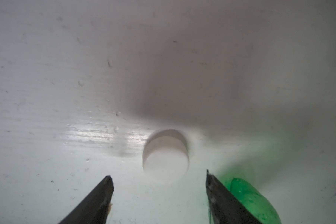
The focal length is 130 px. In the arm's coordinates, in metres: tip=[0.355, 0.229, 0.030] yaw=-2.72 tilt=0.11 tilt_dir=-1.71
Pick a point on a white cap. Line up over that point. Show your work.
White cap: pixel (166, 155)
Where the gripper would land: (159, 167)
Error right in the picture ≈ 0.005 m
Error up in the picture ≈ 0.010 m
Picture right, in the arm's axes = (cos(yaw), sin(yaw)) = (cos(-2.72), sin(-2.72)) = (-0.912, -0.409)
Picture up, in the arm's axes = (-sin(yaw), cos(yaw)) = (0.409, -0.912)
Move = error right × picture right + error up × picture up = 0.005 × (-0.912, -0.409) + 0.010 × (0.409, -0.912) = (0.000, -0.011) m
Goal = tip + move = (0.355, 0.229) + (0.000, -0.011) = (0.355, 0.218) m
Length of the move = √(0.000² + (-0.011)²) = 0.011 m
Lined up before the move (within 0.02 m)? 0.011 < 0.02, so yes
